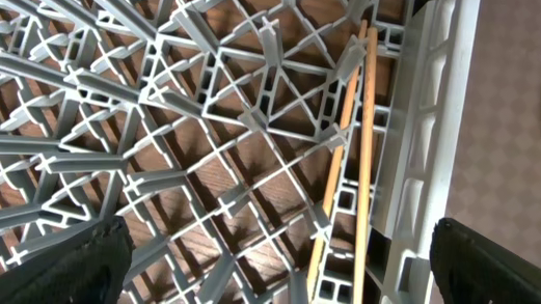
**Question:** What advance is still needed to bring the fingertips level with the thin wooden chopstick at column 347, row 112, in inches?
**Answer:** 6.6 inches

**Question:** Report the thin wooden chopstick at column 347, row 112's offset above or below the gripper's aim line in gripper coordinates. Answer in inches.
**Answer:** 1.6 inches down

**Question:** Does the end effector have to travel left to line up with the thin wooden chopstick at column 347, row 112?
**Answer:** No

